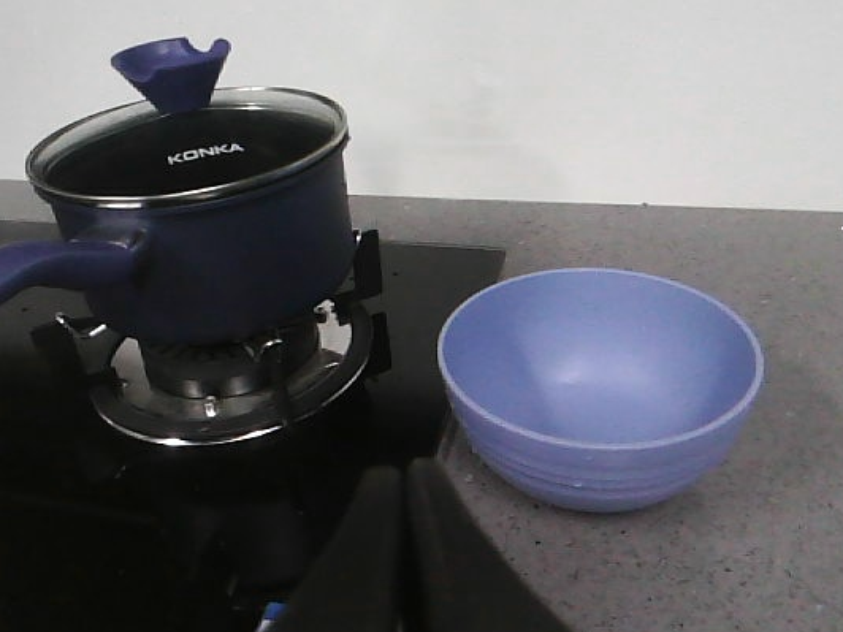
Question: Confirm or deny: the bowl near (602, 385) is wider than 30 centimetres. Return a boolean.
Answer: false

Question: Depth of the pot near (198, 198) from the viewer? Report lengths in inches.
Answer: 14.3 inches

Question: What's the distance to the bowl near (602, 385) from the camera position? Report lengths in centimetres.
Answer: 43.5 centimetres

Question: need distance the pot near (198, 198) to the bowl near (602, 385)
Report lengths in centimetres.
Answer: 23.8 centimetres

